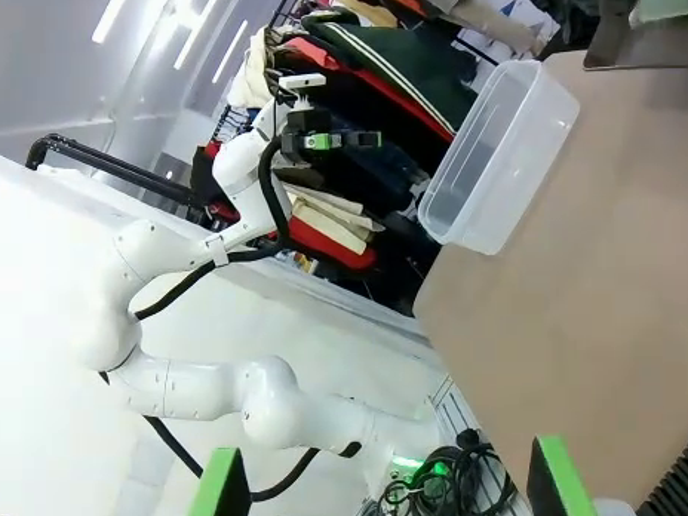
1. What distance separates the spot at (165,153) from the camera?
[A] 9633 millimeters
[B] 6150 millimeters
B
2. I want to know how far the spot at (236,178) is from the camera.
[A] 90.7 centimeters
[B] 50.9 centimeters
A
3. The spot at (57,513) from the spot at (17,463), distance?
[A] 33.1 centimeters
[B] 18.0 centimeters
A
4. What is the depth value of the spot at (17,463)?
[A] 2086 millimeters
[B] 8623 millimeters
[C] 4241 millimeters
A
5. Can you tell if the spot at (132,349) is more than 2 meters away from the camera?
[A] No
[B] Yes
A
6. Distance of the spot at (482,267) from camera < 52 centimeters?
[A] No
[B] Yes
A
